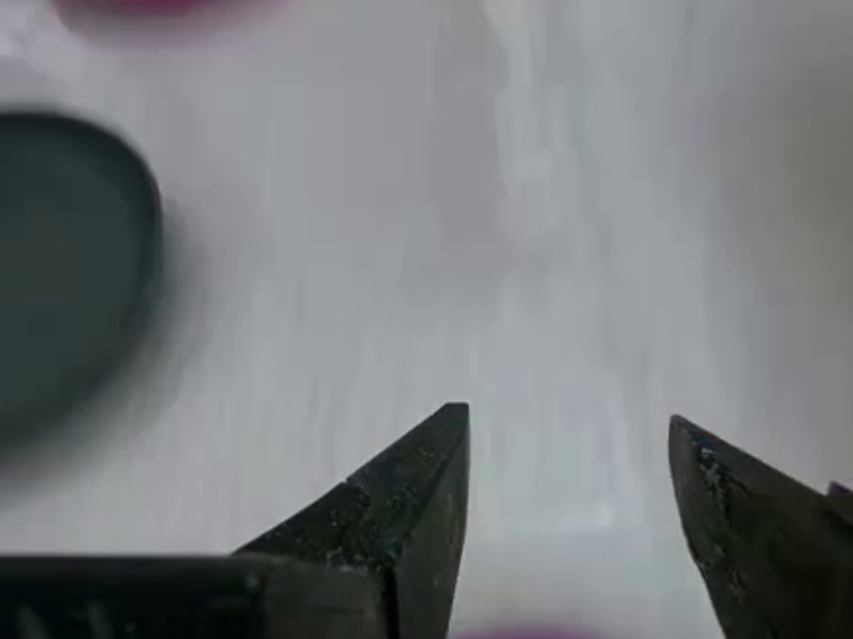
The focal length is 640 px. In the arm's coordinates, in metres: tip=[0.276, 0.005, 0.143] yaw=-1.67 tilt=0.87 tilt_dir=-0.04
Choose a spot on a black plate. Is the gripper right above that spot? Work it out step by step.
Black plate: pixel (14, 198)
Where the gripper would land: (553, 559)
Offset right in the picture ≈ -0.276 m
Offset up in the picture ≈ 0.176 m
Picture right, in the arm's axes = (cos(yaw), sin(yaw)) = (cos(-1.67), sin(-1.67)) = (-0.099, -0.995)
Picture up, in the arm's axes = (-sin(yaw), cos(yaw)) = (0.995, -0.099)
Move = offset right * picture right + offset up * picture up = -0.276 * (-0.099, -0.995) + 0.176 * (0.995, -0.099) = (0.202, 0.257) m
New position = tip + move = (0.276, 0.005) + (0.202, 0.257) = (0.478, 0.262) m
Distance to move = sqrt(0.202^2 + 0.257^2) = 0.327 m
Lined up (within 0.02 m)? 0.327 >= 0.02, so no
